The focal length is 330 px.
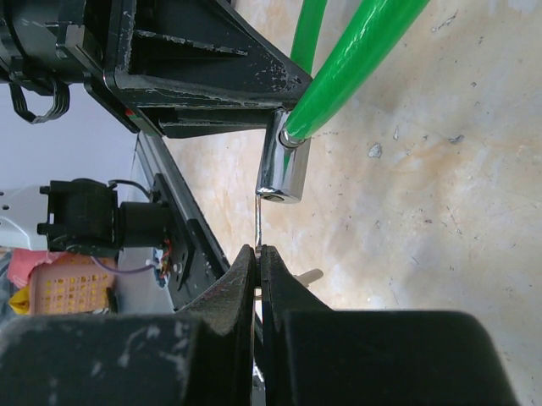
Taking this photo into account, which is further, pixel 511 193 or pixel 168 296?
pixel 168 296

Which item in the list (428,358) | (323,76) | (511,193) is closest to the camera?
(428,358)

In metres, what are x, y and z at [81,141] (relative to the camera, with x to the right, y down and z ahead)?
(-0.379, -0.129, 0.659)

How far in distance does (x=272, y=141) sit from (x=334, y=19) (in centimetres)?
11.4

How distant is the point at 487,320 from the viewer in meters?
0.129

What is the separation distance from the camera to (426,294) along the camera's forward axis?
15.1 cm

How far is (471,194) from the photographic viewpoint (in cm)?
13.6

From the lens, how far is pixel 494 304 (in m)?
0.127

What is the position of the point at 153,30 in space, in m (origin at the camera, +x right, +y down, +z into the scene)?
(-0.052, -0.078, 0.146)

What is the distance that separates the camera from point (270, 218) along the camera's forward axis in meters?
0.264

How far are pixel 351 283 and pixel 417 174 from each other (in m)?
0.072

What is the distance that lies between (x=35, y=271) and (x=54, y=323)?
832mm

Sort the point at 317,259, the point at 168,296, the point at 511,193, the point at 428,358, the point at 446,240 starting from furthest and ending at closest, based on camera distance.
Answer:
the point at 168,296 > the point at 317,259 > the point at 446,240 > the point at 511,193 > the point at 428,358

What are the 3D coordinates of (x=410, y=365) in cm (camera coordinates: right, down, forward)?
(1.3, 1.5, 3.1)

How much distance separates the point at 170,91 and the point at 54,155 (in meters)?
0.643

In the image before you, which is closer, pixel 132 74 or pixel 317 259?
pixel 132 74

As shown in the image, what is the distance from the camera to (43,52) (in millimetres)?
152

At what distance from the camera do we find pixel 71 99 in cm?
61.0

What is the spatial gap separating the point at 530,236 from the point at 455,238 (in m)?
0.027

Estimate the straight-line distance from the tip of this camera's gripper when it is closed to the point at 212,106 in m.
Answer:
0.069

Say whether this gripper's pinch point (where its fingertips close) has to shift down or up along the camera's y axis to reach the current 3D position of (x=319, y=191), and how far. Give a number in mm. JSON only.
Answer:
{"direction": "up", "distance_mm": 29}

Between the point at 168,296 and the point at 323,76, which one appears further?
the point at 168,296

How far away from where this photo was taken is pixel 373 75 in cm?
18.2

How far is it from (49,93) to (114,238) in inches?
10.68

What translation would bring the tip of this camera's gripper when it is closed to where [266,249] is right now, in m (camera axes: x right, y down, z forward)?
(0.002, -0.003, -0.018)

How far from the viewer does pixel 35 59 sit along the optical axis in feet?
0.510

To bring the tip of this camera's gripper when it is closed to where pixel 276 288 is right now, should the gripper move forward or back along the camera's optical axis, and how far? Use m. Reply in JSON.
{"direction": "back", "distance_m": 0.056}
